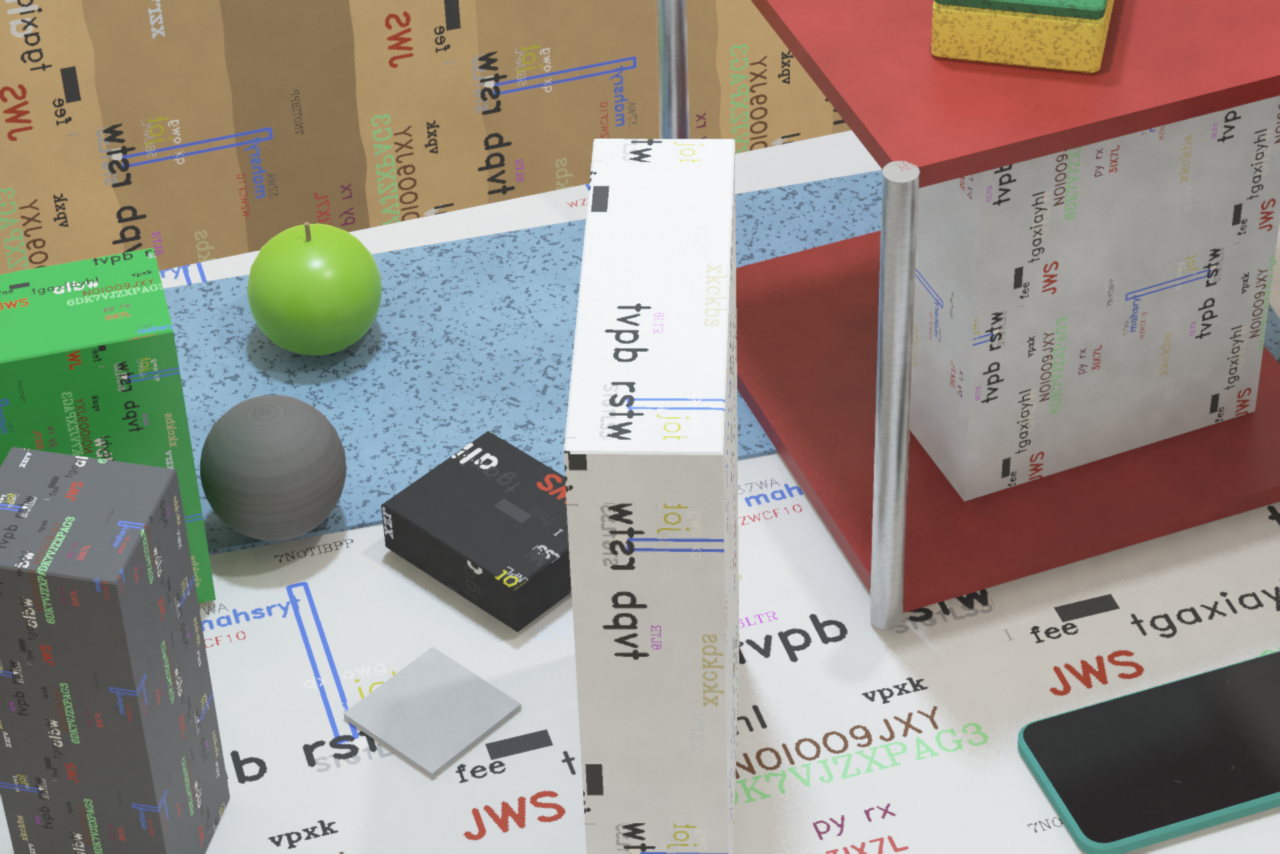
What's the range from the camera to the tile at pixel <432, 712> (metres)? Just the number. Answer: 1.4
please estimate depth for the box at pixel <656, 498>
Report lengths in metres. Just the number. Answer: 1.1
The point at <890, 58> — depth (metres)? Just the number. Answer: 1.3
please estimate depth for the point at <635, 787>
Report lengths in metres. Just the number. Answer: 1.2
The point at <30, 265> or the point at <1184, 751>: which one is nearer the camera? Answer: point at <1184, 751>
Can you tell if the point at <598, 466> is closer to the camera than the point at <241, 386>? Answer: yes
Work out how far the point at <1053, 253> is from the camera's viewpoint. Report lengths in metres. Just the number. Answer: 1.4
